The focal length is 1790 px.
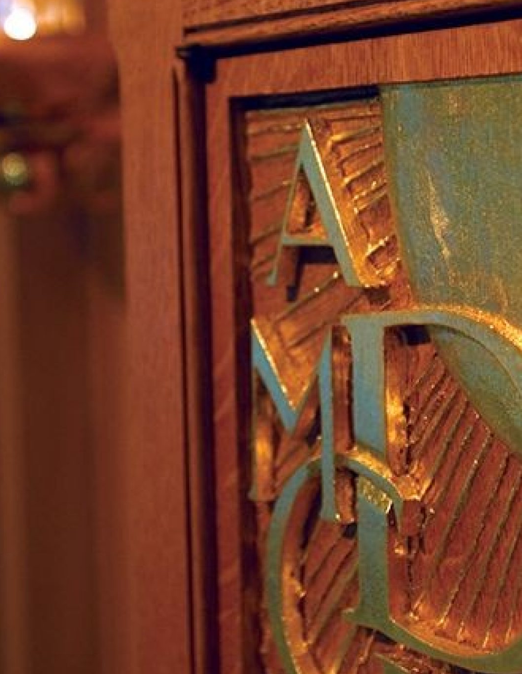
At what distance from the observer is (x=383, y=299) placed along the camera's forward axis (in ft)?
2.10

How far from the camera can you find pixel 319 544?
2.25 feet

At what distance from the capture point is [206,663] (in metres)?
0.74

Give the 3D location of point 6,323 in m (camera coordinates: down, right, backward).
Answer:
(-0.01, -0.23, -1.63)

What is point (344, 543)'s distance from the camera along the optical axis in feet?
2.21

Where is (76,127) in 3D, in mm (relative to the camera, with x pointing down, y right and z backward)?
(-163, -143, -1393)

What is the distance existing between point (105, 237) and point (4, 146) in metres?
0.23

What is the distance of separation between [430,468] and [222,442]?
0.41ft

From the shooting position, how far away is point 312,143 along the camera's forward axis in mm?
660

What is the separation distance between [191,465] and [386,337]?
14 cm

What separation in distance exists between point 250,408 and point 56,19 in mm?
755

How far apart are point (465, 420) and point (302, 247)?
0.36 ft

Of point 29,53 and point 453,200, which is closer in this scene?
point 453,200

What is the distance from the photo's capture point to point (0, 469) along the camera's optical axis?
165 centimetres

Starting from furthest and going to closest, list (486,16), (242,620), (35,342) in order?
(35,342) → (242,620) → (486,16)

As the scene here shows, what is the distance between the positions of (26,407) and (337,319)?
99 centimetres

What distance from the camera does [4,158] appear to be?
1.37m

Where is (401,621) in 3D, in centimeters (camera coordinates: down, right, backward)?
(10, 5, -63)

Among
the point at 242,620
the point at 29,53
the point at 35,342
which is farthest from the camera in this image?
the point at 35,342

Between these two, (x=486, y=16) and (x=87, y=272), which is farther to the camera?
(x=87, y=272)

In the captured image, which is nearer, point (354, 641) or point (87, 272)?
point (354, 641)

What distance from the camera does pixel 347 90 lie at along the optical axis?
65 cm

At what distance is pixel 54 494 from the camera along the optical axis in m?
1.63
